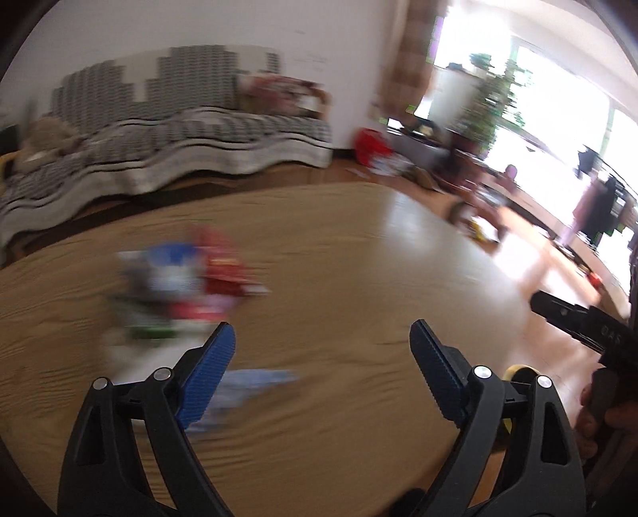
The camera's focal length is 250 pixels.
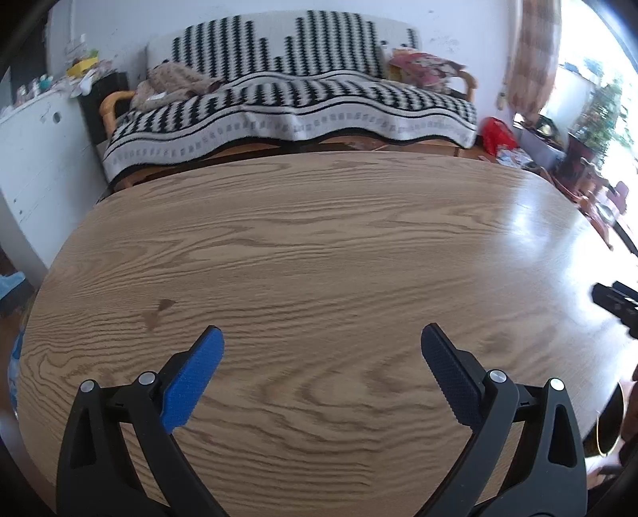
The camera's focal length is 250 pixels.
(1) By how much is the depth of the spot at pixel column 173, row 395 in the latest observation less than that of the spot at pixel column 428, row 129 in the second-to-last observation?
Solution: 221.5 cm
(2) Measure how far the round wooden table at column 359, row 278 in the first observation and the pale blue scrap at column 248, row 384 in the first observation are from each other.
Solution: around 21.5 cm
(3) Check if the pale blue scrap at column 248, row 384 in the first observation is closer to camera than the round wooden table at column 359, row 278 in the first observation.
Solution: yes
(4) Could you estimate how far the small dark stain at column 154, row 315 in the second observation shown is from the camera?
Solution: around 19.3 cm
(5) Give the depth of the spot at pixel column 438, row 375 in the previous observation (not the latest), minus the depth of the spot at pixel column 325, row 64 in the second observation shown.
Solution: -94.6 cm
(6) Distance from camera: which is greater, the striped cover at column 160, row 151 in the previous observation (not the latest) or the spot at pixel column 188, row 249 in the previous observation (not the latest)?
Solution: the striped cover at column 160, row 151 in the previous observation (not the latest)
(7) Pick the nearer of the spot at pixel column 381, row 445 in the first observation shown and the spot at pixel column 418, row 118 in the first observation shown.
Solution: the spot at pixel column 381, row 445 in the first observation shown
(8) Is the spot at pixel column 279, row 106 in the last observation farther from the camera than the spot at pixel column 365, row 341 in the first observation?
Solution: yes
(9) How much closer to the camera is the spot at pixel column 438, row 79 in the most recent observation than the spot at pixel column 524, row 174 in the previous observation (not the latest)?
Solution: 129.9 cm
